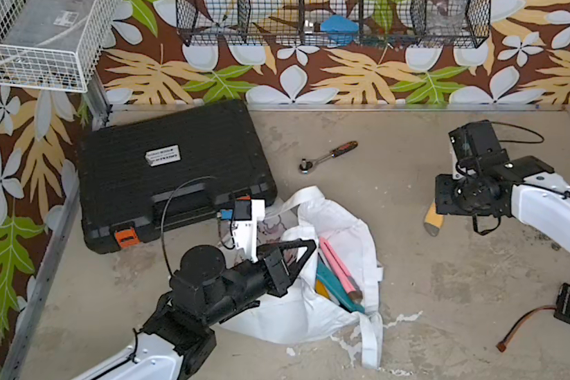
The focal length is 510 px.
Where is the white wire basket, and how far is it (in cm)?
(45, 20), 86.5 cm
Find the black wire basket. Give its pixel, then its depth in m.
(246, 1), 1.005 m
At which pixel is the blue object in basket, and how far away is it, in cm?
(341, 30), 96.1 cm
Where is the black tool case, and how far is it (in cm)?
(144, 176), 102.2 cm
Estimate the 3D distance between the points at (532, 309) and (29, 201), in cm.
96.2
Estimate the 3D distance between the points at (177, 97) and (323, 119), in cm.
36.8
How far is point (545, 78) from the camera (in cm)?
120.7
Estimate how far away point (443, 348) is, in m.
0.876
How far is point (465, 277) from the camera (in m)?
0.961
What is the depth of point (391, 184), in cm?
108.5
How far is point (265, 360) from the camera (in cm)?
86.2
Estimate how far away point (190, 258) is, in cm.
64.4
